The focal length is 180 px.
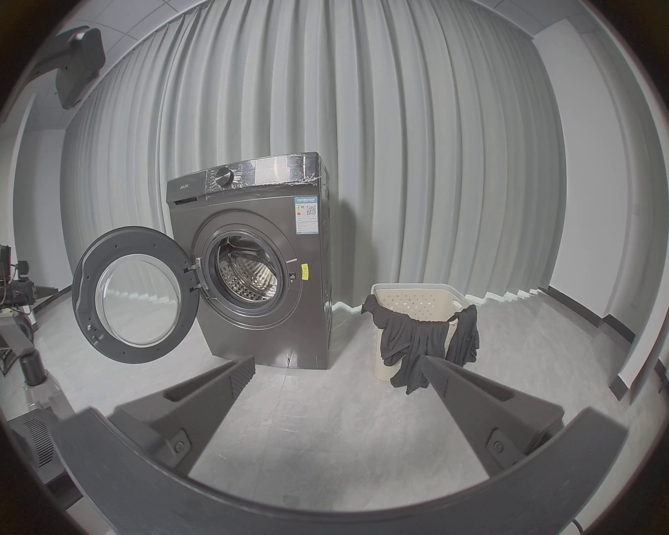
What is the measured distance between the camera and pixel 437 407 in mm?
524

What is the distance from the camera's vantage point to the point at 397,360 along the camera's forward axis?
1.843 ft

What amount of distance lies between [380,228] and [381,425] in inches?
39.45

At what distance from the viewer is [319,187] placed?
493 millimetres

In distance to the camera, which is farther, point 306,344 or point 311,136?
point 311,136

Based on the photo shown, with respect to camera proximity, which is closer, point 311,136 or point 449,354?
point 449,354

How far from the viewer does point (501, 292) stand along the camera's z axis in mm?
1187

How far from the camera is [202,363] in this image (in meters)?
0.720

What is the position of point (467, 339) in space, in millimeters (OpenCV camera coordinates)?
(465, 252, 525)

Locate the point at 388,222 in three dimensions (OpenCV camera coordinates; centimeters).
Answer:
(32.4, -27.1, 105.4)

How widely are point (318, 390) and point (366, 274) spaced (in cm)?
75.3

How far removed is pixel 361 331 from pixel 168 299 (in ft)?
3.056

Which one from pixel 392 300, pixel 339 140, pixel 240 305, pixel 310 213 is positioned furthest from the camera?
pixel 339 140

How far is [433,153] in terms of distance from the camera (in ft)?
3.001

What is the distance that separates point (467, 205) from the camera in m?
1.011

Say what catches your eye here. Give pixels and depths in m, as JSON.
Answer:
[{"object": "basket", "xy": [418, 299], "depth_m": 0.787}]

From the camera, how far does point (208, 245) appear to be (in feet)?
1.865

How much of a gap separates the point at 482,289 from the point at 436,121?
126.9 cm
